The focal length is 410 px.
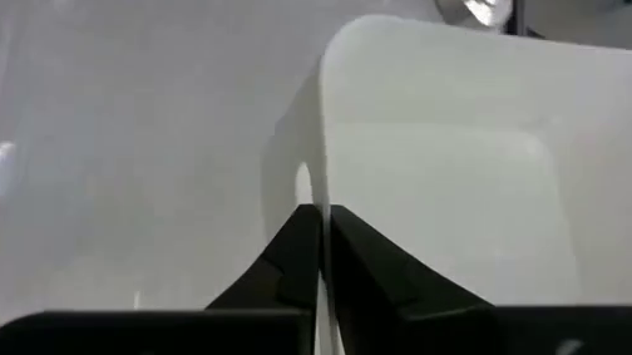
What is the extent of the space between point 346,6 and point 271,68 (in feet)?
0.41

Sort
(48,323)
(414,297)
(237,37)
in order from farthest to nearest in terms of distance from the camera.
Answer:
(237,37)
(414,297)
(48,323)

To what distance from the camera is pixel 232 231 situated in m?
0.34

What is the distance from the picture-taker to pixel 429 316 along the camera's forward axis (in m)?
0.05

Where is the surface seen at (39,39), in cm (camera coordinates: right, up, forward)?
(-19.1, 9.5, 26.8)

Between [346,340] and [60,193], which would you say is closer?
[346,340]

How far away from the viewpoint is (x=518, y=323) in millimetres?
38

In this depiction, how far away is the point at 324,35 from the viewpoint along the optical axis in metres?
0.41

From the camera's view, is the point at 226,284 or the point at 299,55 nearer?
the point at 226,284

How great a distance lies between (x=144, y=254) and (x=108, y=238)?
0.093 ft

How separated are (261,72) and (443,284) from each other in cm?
32.8

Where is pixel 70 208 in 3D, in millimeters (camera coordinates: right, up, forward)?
(-170, -22, 276)

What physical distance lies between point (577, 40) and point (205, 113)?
3091mm

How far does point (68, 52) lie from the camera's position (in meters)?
0.28

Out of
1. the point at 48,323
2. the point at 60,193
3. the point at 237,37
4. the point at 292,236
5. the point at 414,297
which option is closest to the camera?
the point at 48,323

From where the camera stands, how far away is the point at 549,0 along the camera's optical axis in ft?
8.36

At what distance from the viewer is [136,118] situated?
30.3 centimetres

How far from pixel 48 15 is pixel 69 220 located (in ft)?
0.47

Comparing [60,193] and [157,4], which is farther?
[157,4]

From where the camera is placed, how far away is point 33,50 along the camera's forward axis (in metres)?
0.27

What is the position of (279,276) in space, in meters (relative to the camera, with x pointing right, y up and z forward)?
(-0.006, -0.016, 0.068)

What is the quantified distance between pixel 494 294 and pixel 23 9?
0.34m

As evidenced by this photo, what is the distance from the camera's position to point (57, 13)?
0.898 feet
